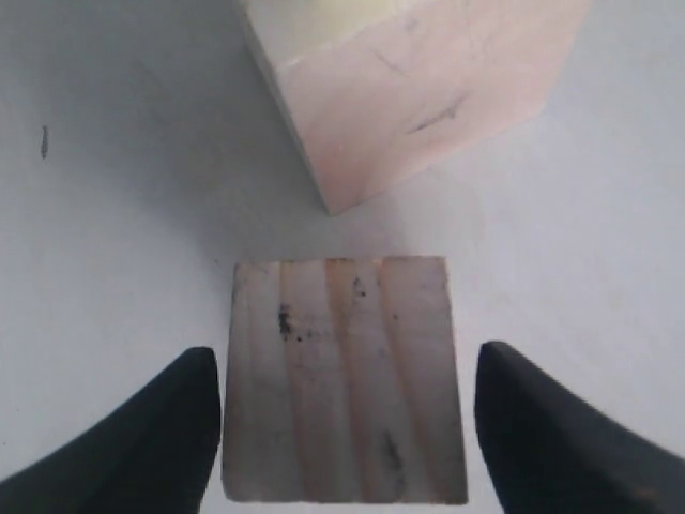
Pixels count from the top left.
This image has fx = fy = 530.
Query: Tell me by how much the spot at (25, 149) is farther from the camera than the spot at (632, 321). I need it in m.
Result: ~0.047m
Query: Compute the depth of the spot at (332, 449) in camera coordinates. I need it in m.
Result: ~0.108m
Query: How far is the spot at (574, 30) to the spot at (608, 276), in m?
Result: ~0.072m
